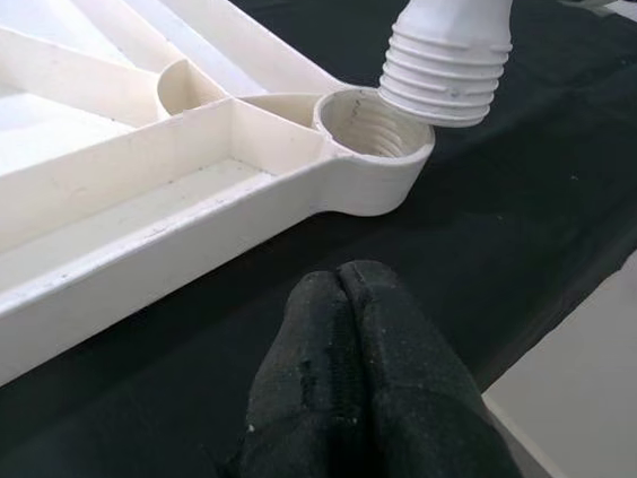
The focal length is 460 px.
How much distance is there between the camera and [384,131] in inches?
8.70

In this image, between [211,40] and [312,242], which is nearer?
[312,242]

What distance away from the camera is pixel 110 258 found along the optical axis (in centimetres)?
13.8

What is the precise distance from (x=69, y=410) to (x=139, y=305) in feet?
0.126

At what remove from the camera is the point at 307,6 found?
34.4 cm

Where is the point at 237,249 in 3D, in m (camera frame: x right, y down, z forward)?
(-0.032, 0.004, 0.184)

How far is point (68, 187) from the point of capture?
0.179 metres

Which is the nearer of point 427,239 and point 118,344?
point 118,344

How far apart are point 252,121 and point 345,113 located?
0.043 m

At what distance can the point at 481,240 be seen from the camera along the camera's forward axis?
8.32 inches

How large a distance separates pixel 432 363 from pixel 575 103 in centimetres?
31.4

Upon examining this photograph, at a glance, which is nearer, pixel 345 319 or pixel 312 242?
pixel 345 319

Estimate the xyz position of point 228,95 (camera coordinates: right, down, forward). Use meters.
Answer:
(-0.042, -0.066, 0.215)

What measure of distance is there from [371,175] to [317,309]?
130 mm

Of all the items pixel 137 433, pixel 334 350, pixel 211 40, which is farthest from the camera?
pixel 211 40

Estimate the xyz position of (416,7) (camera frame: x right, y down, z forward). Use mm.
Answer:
(38, -89, 179)

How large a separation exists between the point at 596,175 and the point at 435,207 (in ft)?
0.355

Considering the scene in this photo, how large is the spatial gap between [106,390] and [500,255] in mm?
165

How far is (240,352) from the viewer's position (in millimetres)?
162

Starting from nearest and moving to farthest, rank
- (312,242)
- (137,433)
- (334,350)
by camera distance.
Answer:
1. (334,350)
2. (137,433)
3. (312,242)

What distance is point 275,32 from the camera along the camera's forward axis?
0.310 meters

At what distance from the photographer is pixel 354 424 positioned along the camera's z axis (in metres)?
0.060

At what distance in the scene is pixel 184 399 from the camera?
0.491 ft
